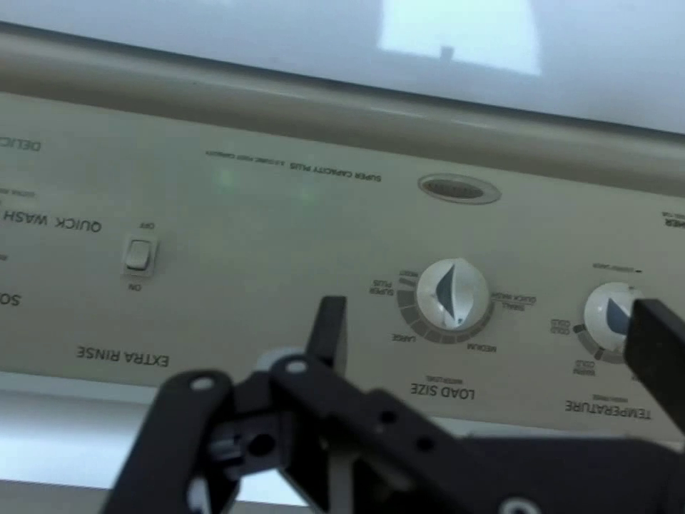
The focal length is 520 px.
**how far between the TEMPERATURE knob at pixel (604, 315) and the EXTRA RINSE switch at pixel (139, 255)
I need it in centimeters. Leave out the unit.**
25.1

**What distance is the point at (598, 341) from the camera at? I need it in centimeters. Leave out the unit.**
28.0

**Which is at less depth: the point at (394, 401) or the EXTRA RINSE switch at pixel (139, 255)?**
point at (394, 401)

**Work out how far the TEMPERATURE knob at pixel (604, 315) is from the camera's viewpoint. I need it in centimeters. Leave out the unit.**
27.6

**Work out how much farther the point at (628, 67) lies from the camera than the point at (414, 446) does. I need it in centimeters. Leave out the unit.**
19.7

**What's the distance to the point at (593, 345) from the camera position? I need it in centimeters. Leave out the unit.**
28.1

